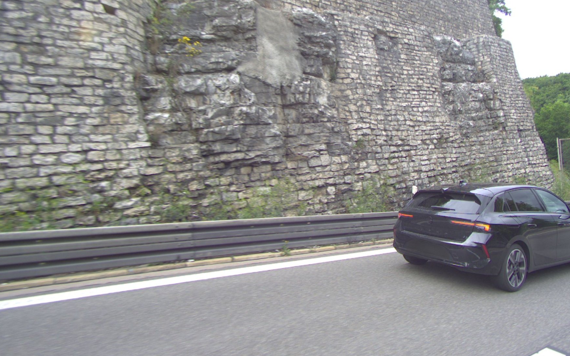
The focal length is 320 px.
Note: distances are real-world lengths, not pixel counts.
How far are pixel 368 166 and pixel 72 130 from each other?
7284mm

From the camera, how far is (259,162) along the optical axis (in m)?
7.70

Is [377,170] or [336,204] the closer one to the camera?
[336,204]

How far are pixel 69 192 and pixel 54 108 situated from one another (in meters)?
1.49

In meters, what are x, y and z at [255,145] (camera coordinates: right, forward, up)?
(-0.70, 7.68, 0.76)

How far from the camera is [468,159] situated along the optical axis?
1223cm

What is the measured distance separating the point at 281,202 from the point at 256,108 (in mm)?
2235

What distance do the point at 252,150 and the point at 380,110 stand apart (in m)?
4.99

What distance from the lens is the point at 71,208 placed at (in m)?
5.26

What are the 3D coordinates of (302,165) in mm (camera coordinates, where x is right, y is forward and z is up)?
(456, 8338, 298)

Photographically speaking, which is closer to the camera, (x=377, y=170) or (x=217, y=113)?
(x=217, y=113)

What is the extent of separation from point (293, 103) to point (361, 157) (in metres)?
2.60

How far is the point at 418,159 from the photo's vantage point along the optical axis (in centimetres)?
1071

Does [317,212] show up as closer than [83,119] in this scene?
No

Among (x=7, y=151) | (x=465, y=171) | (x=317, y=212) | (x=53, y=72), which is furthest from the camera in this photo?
(x=465, y=171)

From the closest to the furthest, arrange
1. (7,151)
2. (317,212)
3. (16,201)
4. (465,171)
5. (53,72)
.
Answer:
(16,201)
(7,151)
(53,72)
(317,212)
(465,171)

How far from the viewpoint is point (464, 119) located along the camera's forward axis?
12.8 meters

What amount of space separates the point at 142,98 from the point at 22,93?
1932mm

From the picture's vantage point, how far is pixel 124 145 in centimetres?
642

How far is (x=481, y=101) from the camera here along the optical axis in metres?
14.3

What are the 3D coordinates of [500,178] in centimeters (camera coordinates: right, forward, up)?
(902, 1304, -4)

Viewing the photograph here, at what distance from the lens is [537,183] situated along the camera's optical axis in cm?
1451

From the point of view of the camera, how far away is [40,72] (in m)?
5.99
